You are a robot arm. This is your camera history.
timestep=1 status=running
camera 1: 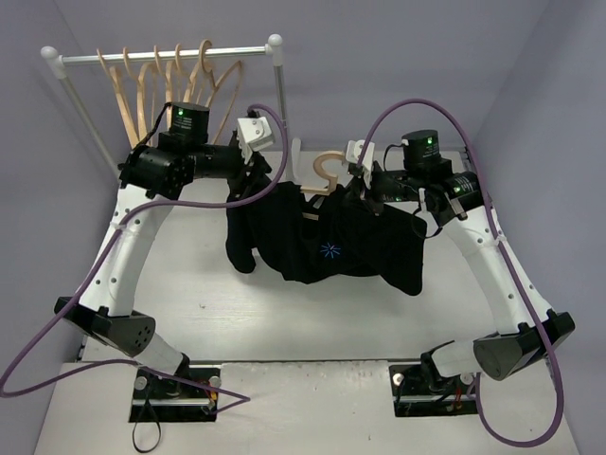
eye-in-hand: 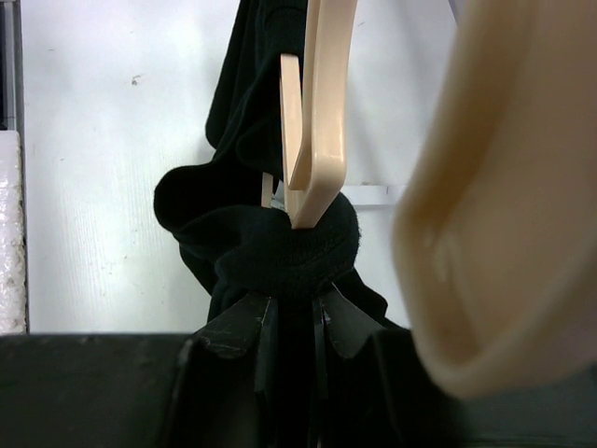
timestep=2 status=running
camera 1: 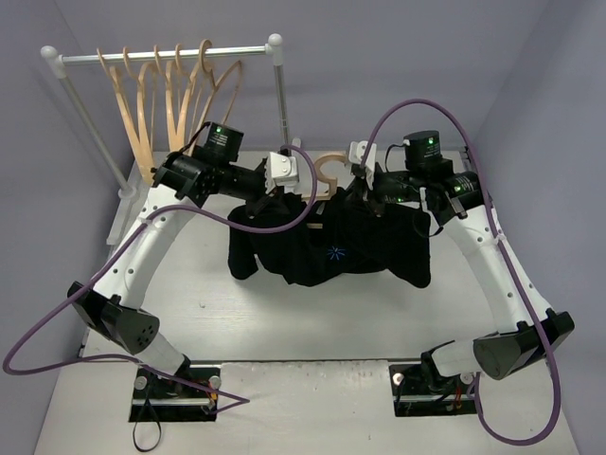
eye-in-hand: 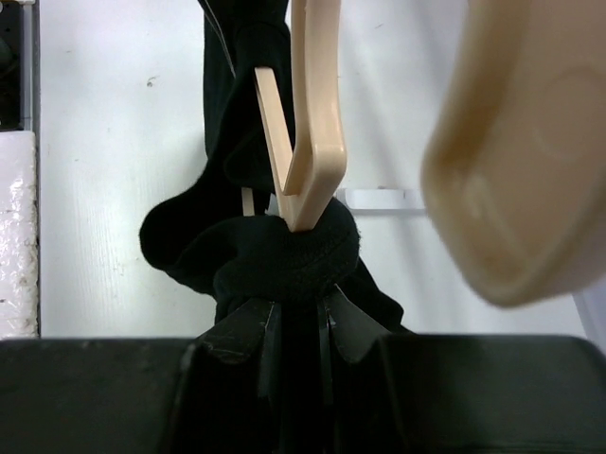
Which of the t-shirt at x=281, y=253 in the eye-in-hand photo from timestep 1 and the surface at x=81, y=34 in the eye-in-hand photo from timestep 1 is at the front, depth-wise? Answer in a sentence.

Checking the t-shirt at x=281, y=253 in the eye-in-hand photo from timestep 1 against the surface at x=81, y=34 in the eye-in-hand photo from timestep 1, the one with less depth is the t-shirt at x=281, y=253 in the eye-in-hand photo from timestep 1.

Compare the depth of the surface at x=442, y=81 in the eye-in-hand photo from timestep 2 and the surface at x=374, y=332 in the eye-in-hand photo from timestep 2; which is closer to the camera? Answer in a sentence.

Between the surface at x=442, y=81 in the eye-in-hand photo from timestep 2 and the surface at x=374, y=332 in the eye-in-hand photo from timestep 2, the one that comes first in depth is the surface at x=374, y=332 in the eye-in-hand photo from timestep 2.

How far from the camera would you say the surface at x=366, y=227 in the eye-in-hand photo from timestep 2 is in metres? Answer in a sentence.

The estimated depth of the surface at x=366, y=227 in the eye-in-hand photo from timestep 2 from the camera is 0.513 m.

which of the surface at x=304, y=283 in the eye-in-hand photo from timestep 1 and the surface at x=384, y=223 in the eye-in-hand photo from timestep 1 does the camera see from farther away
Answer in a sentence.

Of the surface at x=304, y=283 in the eye-in-hand photo from timestep 1 and the surface at x=384, y=223 in the eye-in-hand photo from timestep 1, the camera is farther from the surface at x=384, y=223 in the eye-in-hand photo from timestep 1.

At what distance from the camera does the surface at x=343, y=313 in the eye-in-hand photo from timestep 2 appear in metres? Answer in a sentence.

The camera is separated from the surface at x=343, y=313 in the eye-in-hand photo from timestep 2 by 0.095 m.

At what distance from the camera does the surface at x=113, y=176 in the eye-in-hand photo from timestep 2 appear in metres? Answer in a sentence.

In camera coordinates, the surface at x=113, y=176 in the eye-in-hand photo from timestep 2 has a depth of 0.470 m.

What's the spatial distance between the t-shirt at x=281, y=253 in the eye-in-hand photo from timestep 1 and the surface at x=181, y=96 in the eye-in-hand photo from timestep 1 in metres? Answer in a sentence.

The Euclidean distance from the t-shirt at x=281, y=253 in the eye-in-hand photo from timestep 1 to the surface at x=181, y=96 in the eye-in-hand photo from timestep 1 measures 0.476 m.

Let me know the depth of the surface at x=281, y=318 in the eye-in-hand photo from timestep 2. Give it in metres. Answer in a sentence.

Along the camera's viewing axis, the surface at x=281, y=318 in the eye-in-hand photo from timestep 2 is 0.107 m out.

